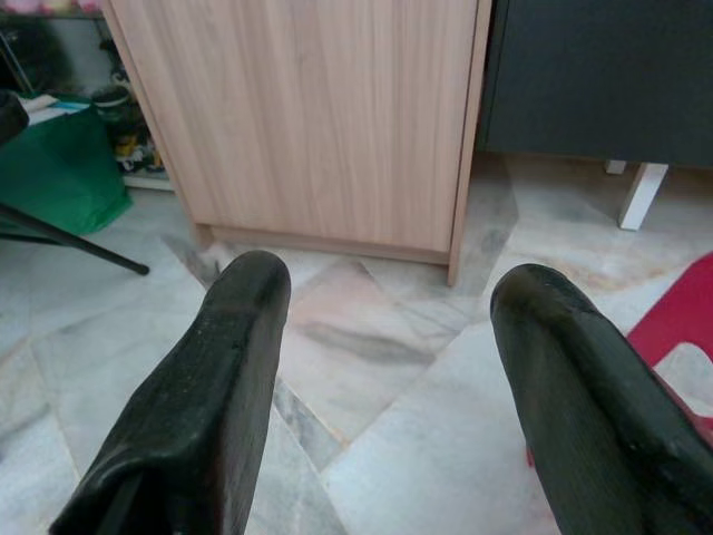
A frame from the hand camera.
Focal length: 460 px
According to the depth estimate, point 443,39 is 60.3 centimeters from the camera.
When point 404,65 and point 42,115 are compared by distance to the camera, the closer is point 404,65.
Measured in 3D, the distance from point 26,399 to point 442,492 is 71.9 centimeters.
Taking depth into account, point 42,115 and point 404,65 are 87.1 centimeters apart.
